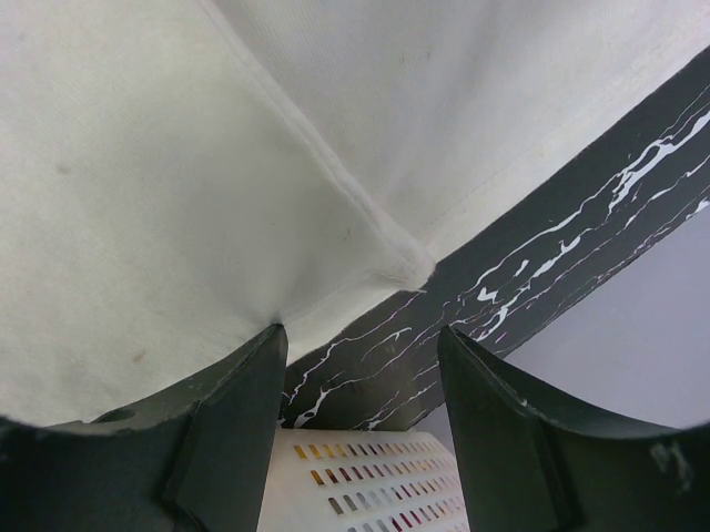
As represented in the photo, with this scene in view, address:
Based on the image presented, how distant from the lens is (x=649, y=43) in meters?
0.13

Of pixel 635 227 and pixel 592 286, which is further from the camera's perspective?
pixel 592 286

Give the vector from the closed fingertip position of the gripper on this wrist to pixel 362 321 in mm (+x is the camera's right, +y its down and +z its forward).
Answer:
(3, 2, 29)

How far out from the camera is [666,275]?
30.0 centimetres

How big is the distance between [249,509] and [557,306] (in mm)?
217

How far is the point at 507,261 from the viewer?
0.20 m

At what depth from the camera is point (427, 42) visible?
100 millimetres

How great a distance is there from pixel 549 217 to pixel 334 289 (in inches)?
3.89

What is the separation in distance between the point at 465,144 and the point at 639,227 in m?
0.16

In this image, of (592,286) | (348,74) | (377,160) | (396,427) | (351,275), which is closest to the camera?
(348,74)

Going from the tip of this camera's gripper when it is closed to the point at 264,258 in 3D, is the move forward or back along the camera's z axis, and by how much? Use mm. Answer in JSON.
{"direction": "back", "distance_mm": 21}

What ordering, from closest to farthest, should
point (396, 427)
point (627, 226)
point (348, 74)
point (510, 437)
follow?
1. point (510, 437)
2. point (348, 74)
3. point (627, 226)
4. point (396, 427)

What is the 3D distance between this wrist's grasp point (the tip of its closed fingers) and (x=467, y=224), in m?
0.06

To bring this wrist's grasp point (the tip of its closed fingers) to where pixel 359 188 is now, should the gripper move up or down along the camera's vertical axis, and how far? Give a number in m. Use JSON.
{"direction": "up", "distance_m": 0.043}

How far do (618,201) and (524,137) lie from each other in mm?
91

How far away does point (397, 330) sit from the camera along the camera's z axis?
19.7 cm

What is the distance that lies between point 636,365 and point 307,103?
0.997ft

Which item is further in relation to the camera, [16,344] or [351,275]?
[351,275]

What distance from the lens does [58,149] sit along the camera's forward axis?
8.2cm

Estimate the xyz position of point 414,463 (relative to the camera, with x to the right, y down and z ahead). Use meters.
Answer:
(0.033, 0.117, 0.263)

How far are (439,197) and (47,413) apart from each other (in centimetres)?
14.1

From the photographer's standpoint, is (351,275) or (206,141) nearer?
(206,141)

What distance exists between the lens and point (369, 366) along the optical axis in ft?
0.69

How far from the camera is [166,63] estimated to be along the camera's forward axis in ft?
0.26

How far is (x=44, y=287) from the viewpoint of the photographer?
0.335ft

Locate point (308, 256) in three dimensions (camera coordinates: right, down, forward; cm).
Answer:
(-1.6, -0.4, 13.6)

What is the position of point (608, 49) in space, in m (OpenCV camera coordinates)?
(0.074, -0.065, 0.127)
